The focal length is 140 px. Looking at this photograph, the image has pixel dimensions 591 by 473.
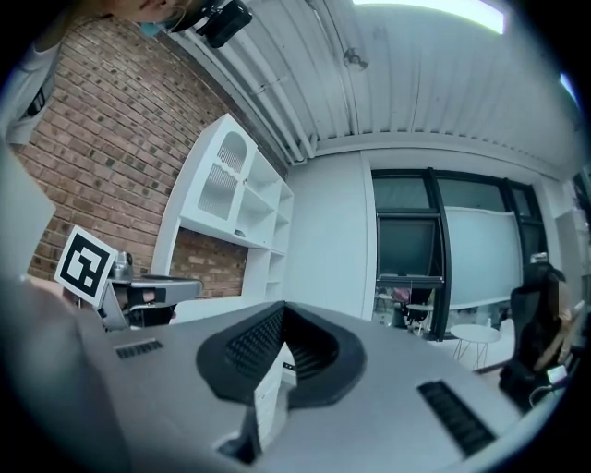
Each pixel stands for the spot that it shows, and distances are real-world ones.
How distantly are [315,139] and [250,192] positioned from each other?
1344 millimetres

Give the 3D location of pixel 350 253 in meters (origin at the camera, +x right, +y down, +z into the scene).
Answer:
(0.590, 0.182, 1.332)

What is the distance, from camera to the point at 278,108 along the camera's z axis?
118.2 centimetres

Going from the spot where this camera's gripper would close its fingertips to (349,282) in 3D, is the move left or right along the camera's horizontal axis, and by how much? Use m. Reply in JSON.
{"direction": "right", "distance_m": 0.573}

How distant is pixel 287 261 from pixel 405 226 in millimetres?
1556

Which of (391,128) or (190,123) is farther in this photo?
(391,128)

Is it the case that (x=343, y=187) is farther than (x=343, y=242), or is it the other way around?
(x=343, y=187)

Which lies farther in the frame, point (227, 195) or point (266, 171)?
point (266, 171)

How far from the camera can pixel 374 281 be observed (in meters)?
1.17

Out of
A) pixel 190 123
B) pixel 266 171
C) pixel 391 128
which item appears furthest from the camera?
pixel 391 128

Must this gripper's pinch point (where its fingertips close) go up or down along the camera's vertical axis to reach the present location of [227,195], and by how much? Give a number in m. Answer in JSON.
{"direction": "up", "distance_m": 0.274}

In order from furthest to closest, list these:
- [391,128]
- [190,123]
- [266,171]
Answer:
[391,128] → [266,171] → [190,123]

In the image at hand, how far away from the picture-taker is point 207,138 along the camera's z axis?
579 mm

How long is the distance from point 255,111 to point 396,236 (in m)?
2.08

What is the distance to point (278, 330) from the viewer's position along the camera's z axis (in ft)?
0.31

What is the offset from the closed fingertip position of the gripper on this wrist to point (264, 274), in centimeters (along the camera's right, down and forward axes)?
(-19.7, 24.2, 90.7)

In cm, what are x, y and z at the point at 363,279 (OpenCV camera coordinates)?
(69.0, 42.3, 122.2)

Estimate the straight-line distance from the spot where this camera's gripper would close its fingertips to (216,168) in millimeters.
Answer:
731

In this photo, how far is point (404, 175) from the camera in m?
1.51

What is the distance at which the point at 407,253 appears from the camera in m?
1.43

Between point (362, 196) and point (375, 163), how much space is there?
646 millimetres

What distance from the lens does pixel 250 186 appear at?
1141mm

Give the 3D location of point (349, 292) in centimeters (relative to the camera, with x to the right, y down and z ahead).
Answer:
(56.2, 55.4, 124.3)

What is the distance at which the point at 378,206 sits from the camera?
1647mm

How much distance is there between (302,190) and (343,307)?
4.704ft

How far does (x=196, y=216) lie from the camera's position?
1.713 ft

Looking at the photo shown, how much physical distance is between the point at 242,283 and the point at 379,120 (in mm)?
2303
